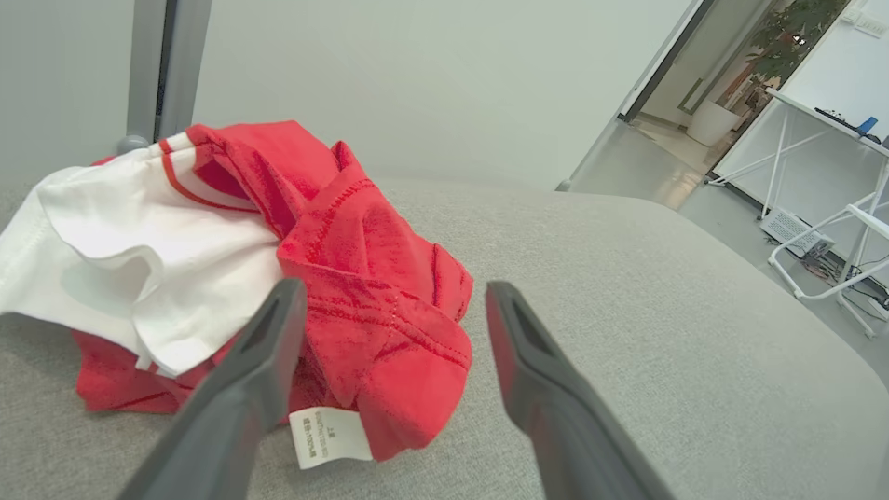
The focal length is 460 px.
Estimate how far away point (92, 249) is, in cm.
17.0
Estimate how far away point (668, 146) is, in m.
3.71
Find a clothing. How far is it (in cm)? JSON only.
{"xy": [361, 312], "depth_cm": 17.7}
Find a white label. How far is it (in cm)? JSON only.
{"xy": [328, 437], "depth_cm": 18.8}
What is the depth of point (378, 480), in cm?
21.6
